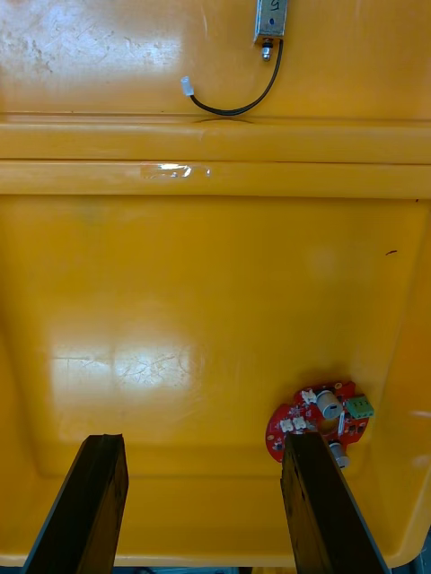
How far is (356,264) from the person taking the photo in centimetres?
24.4

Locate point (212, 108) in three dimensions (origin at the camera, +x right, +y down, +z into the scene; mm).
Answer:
(3, -98, 203)

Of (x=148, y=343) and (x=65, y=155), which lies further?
(x=148, y=343)

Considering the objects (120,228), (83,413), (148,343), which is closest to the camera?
(120,228)

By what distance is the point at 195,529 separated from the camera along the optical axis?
291 mm

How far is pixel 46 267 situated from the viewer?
24.6 centimetres

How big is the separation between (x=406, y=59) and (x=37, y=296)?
0.910 feet

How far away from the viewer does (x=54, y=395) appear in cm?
29.1

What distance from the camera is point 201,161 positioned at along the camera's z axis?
6.13 inches

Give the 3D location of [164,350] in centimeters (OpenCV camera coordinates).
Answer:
(-3.2, 5.5, 27.2)

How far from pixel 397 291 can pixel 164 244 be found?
0.553ft

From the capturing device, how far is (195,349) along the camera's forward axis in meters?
0.272

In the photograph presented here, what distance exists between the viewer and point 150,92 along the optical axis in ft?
0.664

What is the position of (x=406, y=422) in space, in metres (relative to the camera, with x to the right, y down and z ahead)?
(0.149, 0.108, 0.260)

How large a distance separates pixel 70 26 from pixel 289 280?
0.201 metres

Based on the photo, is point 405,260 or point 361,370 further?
point 361,370

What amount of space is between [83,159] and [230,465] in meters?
0.288

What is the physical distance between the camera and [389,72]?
7.78 inches

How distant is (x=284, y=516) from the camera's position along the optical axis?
0.297m

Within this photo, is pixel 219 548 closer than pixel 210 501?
Yes

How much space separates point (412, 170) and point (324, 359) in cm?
16.2

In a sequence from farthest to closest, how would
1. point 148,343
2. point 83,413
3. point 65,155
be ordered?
point 83,413 > point 148,343 > point 65,155

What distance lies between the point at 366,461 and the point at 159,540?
193mm
